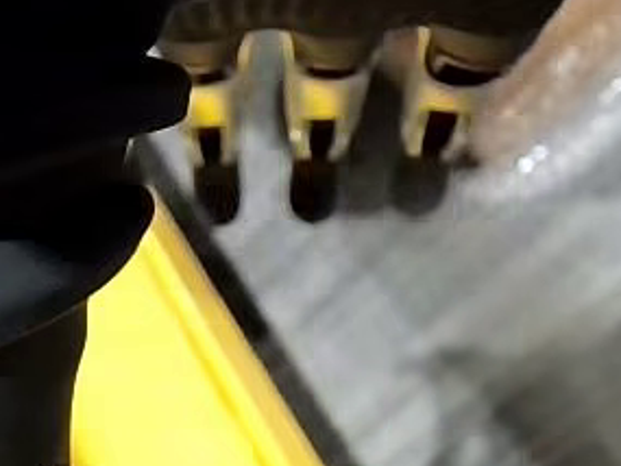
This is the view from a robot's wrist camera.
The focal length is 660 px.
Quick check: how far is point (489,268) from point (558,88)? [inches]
6.4
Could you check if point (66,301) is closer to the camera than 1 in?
No.
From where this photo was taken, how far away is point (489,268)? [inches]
24.1
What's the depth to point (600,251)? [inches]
23.3
